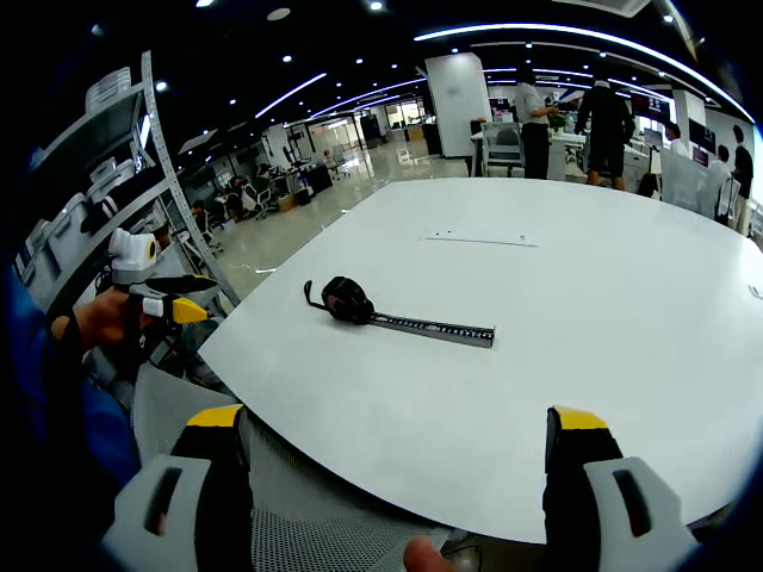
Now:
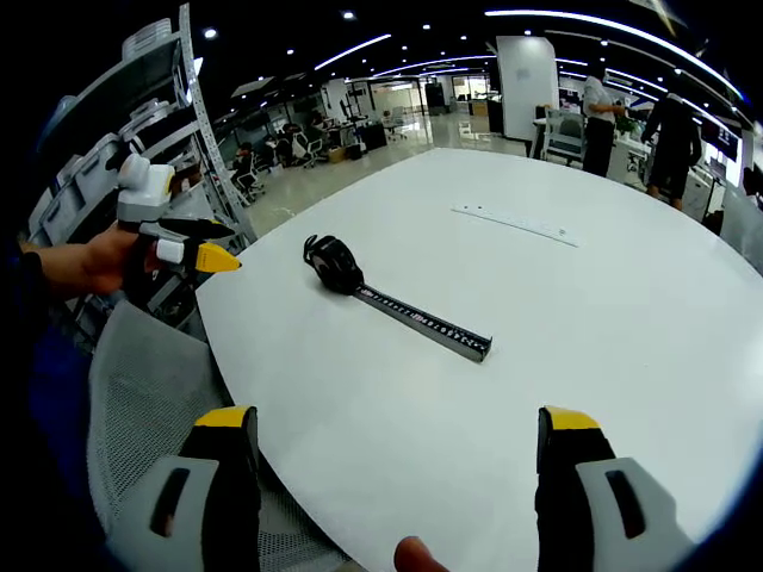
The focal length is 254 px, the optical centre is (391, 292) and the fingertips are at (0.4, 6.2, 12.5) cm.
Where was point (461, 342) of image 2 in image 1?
[473, 336]
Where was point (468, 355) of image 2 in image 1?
[480, 345]
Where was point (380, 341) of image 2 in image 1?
[405, 354]
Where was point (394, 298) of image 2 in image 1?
[406, 318]
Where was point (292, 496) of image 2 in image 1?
[363, 490]
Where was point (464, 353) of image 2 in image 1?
[477, 344]
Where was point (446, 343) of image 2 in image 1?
[461, 341]
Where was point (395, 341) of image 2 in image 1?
[417, 351]
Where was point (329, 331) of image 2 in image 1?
[356, 357]
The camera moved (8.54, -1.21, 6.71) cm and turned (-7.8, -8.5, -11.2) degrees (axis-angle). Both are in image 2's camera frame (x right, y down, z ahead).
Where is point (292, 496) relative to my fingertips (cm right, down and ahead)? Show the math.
Same point in image 1: (363, 490)
Lens distortion: too large to triangulate
Estimated depth: about 19.3 cm
Right of the camera: about -10.7 cm
Down from the camera: about 22.1 cm
Offset = (right, down, depth) - fingertips = (-10.7, 22.1, 19.3) - (0.4, 6.2, 12.5) = (-11.1, 15.9, 6.8) cm
Is that point where the fingertips would close? no
